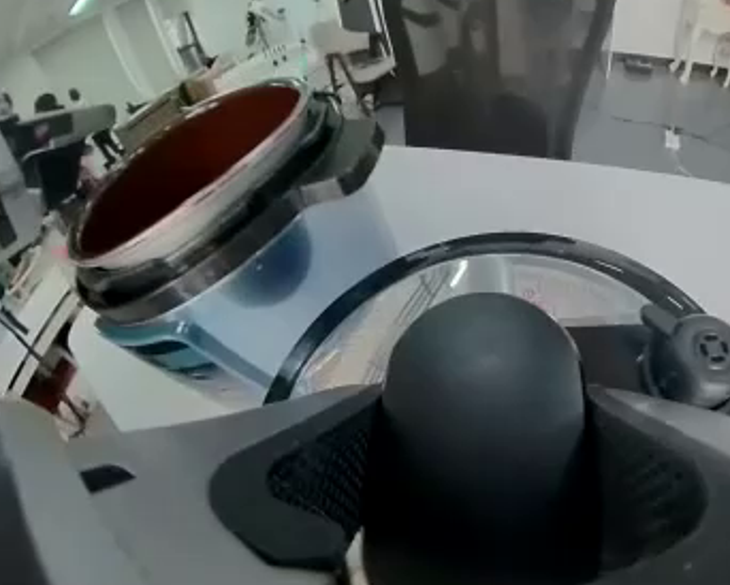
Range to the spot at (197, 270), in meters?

~0.168 meters.

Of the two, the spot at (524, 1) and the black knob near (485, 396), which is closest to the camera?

The black knob near (485, 396).

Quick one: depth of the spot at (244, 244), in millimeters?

~167 millimeters.

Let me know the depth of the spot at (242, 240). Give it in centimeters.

~16.6 centimeters.

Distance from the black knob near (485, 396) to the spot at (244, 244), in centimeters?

~13.3 centimeters.

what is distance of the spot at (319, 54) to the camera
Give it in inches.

~72.3 inches.

